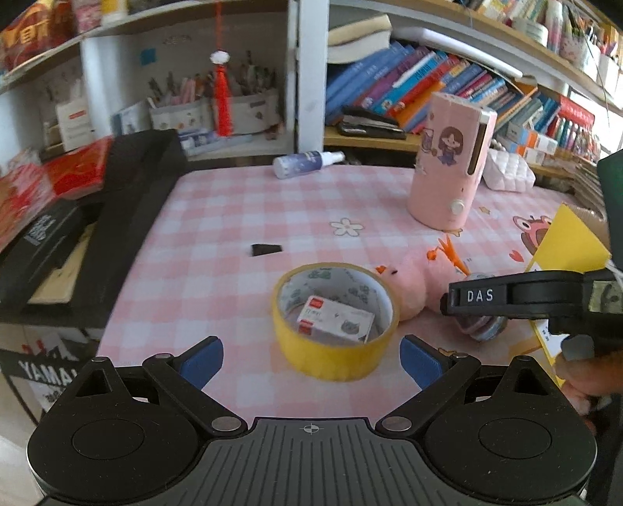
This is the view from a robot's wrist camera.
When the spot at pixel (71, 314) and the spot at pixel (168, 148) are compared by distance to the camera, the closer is the spot at pixel (71, 314).
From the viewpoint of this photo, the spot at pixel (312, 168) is 43 cm away.
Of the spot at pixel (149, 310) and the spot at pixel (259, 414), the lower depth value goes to the spot at pixel (259, 414).
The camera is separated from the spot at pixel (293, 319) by 23 cm.
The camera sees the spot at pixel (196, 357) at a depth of 11 cm.
